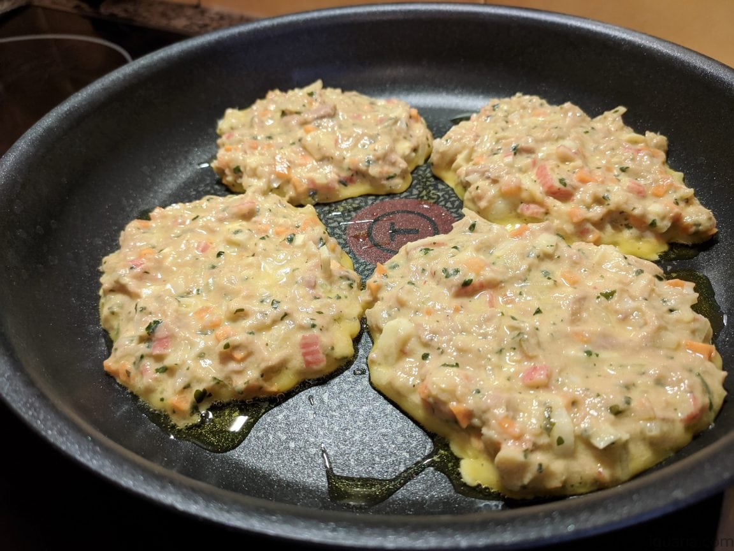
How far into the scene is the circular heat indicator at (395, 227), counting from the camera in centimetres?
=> 30.8
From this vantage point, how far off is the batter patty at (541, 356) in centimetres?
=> 23.8
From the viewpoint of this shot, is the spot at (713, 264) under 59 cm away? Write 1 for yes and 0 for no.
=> 1
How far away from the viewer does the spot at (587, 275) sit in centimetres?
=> 26.1
